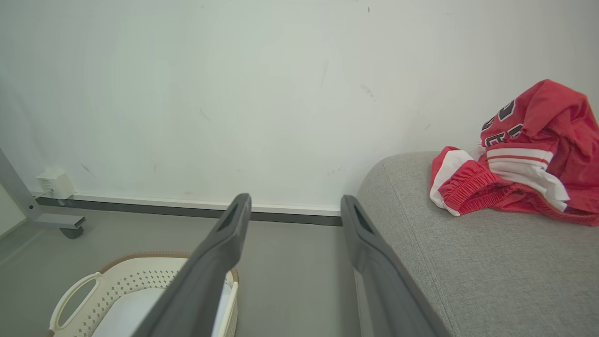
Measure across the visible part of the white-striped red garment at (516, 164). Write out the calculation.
True size: about 14.1 cm
Edge pixels: (513, 211), (522, 93)
Size in pixels = sqrt((522 - 513)^2 + (211 - 93)^2) = 118 px
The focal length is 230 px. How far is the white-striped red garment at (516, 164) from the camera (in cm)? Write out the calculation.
Depth = focal length * true size / size in pixels = 230 * 14.1 / 118 = 27.5 cm
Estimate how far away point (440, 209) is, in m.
0.305
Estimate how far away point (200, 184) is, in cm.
73.6
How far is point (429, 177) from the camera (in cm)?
36.7
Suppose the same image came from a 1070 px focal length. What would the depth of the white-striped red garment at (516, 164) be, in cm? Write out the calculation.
Depth = focal length * true size / size in pixels = 1070 * 14.1 / 118 = 127.9 cm
